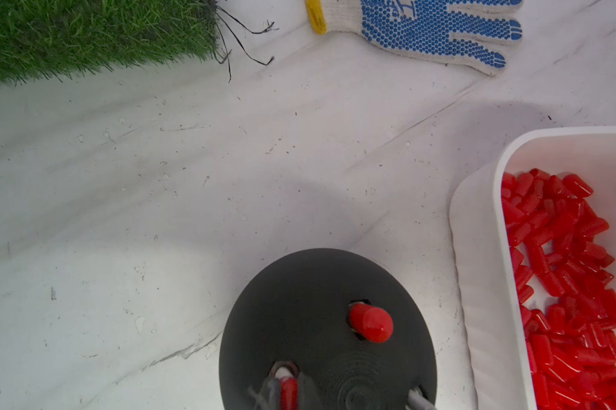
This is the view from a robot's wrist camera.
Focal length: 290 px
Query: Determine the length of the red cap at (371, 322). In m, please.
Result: 0.017 m
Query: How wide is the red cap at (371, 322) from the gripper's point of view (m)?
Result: 0.012 m
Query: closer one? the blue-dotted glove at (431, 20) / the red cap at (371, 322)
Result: the red cap
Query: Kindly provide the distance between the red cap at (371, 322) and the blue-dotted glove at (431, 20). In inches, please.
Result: 11.7 in
